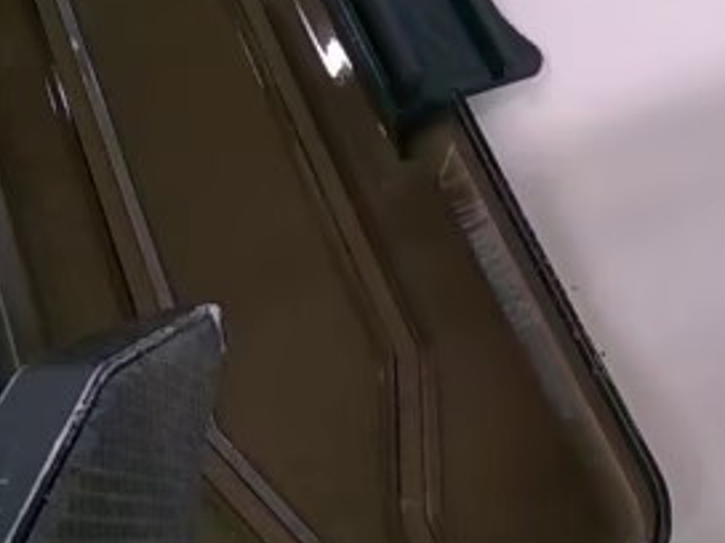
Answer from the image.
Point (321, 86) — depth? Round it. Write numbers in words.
eighteen centimetres
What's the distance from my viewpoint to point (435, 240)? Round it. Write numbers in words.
seventeen centimetres
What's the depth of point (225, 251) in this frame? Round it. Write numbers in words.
seventeen centimetres
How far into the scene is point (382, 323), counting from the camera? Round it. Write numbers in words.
sixteen centimetres
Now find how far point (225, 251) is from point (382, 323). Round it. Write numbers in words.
three centimetres
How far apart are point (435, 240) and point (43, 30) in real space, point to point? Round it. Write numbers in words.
eight centimetres
